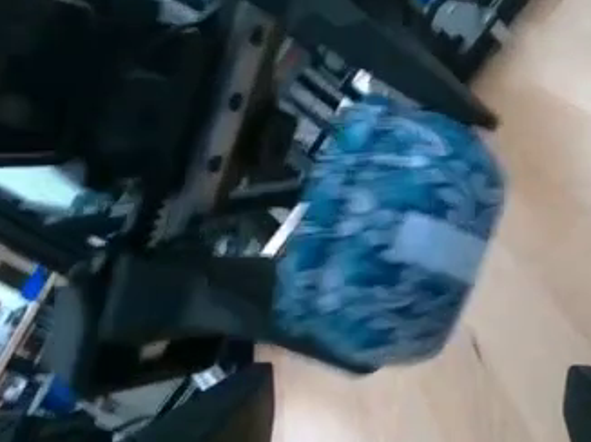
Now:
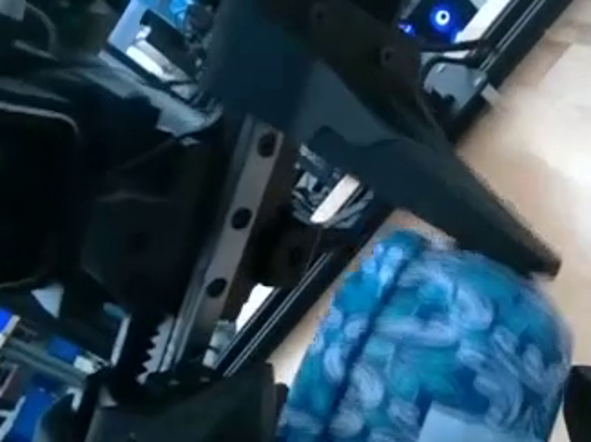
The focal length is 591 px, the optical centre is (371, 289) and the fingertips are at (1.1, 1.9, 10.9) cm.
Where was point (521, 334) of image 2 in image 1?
[472, 164]
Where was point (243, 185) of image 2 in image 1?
[237, 72]
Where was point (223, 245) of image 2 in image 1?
[221, 125]
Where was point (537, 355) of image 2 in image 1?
[483, 179]
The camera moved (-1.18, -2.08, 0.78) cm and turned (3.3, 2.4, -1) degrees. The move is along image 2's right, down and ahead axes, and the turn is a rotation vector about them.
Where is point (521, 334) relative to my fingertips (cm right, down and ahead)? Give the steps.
Match in image 1: (472, 164)
Lens distortion: small
With the camera's turn undone = (472, 164) rotated by (-3.3, -2.4, 1) degrees = (448, 201)
Shift in y = 201 - 334 = -133 px
Pixels from centre = 201 - 289 = -88 px
Depth = (focal length * move down - pixels from centre * move ahead) / shift = (591 * (-2.08) - (-88) * 0.78) / (-133) = (-1229.28 - (-68.64)) / (-133) = -1160.64 / (-133) = 8.7 cm
Right of the camera = (x - centre x) * depth / focal length = (521 - 371) * 8.7 / 591 = 2.2 cm
Down from the camera = (y - centre y) * depth / focal length = (334 - 289) * 8.7 / 591 = 0.7 cm
From the fingertips = (right, down, depth) - fingertips = (2.2, 0.7, 8.7) - (1.1, 1.9, 10.9) = (1.1, -1.2, -2.2) cm
Between the fingers? no
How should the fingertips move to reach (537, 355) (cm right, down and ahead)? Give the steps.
Match in image 1: (483, 179)
Lens distortion: small
With the camera's turn undone = (483, 179) rotated by (-3.3, -2.4, 1) degrees = (458, 216)
Shift in y = 216 - 355 = -139 px
Pixels from centre = 216 - 289 = -73 px
Depth = (focal length * move down - pixels from centre * move ahead) / shift = (591 * (-2.08) - (-73) * 0.78) / (-139) = (-1229.28 - (-56.94)) / (-139) = -1172.34 / (-139) = 8.4 cm
Right of the camera = (x - centre x) * depth / focal length = (537 - 371) * 8.4 / 591 = 2.4 cm
Down from the camera = (y - centre y) * depth / focal length = (355 - 289) * 8.4 / 591 = 0.9 cm
From the fingertips = (right, down, depth) - fingertips = (2.4, 0.9, 8.4) - (1.1, 1.9, 10.9) = (1.3, -1.0, -2.5) cm
Between the fingers? maybe
